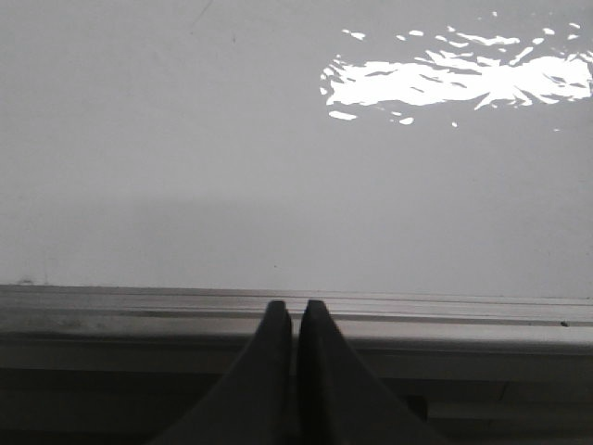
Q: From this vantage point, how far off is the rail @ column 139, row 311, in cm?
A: 17.0 cm
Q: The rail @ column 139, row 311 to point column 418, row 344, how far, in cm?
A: 10.3 cm
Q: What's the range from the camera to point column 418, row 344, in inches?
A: 6.6 in
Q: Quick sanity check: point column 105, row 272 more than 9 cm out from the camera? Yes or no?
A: yes
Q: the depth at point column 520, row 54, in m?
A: 0.200 m
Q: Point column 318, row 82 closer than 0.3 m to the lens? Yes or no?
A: yes
